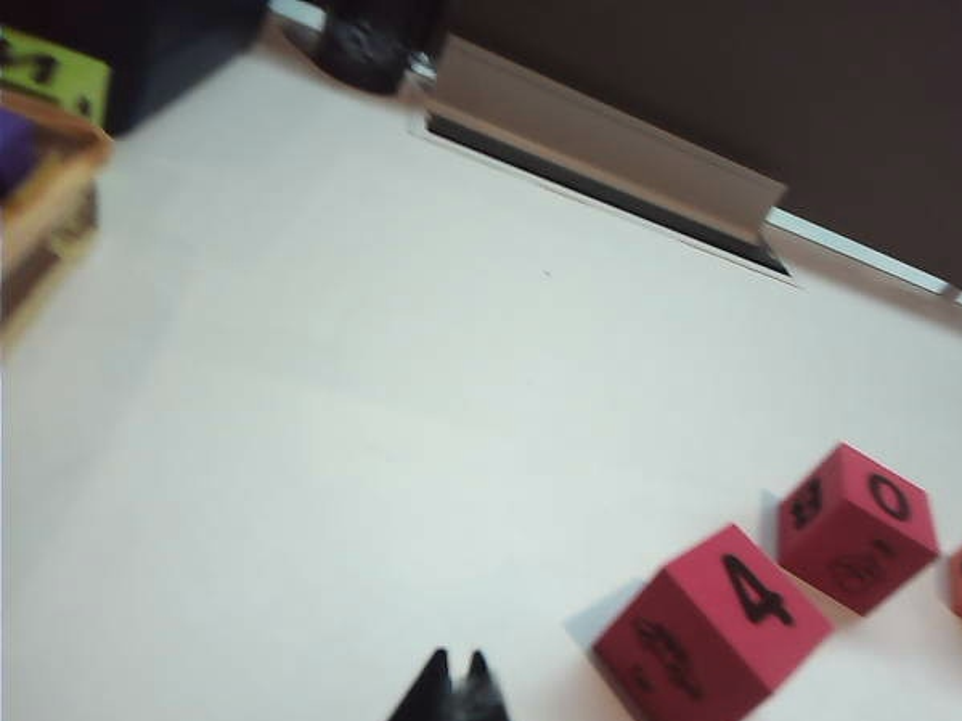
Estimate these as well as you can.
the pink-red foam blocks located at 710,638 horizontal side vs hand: right
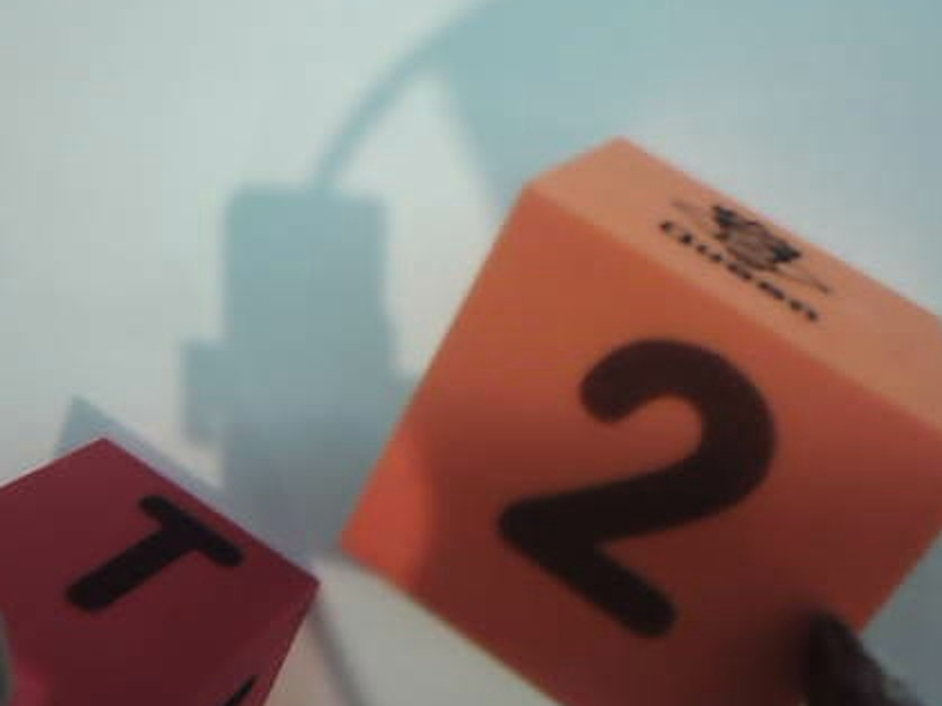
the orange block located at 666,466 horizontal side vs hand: right
